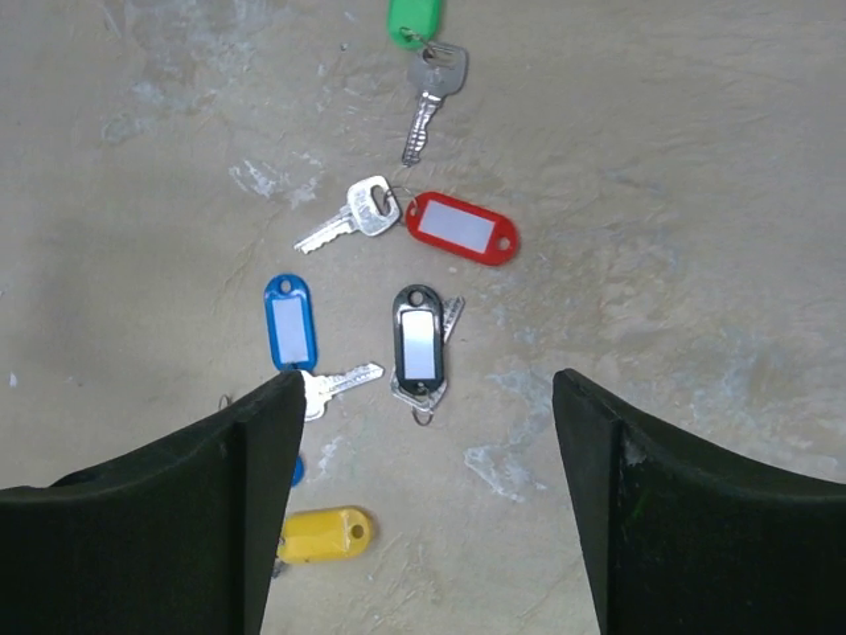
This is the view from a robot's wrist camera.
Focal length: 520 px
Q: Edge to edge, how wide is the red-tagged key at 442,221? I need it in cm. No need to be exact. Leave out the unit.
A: 2
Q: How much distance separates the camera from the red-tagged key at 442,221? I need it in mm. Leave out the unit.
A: 220
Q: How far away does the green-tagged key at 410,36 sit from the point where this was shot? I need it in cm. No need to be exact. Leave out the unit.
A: 22
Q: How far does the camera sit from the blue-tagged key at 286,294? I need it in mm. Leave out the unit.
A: 242
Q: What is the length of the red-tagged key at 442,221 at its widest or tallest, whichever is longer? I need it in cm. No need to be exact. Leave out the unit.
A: 5
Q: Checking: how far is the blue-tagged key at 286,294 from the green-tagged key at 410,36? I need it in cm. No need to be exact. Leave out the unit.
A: 13
